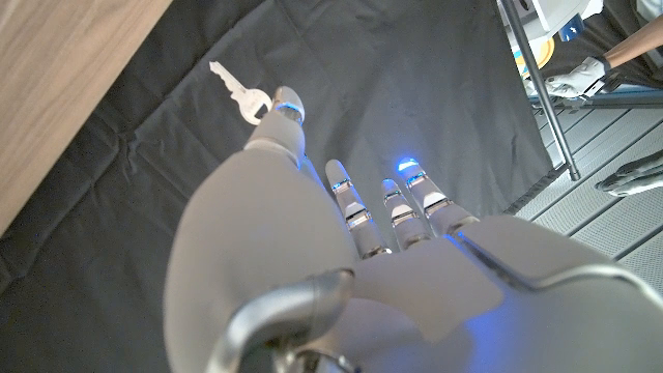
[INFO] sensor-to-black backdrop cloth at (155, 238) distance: 0.54 metres
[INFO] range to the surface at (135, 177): 0.49 metres
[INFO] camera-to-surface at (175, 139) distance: 0.48 metres
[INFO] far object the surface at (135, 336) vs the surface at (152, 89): the surface at (135, 336)
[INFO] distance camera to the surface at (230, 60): 0.46 metres
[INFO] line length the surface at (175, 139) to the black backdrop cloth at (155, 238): 0.22 metres
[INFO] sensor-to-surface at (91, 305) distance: 0.56 metres
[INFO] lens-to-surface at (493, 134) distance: 0.58 metres
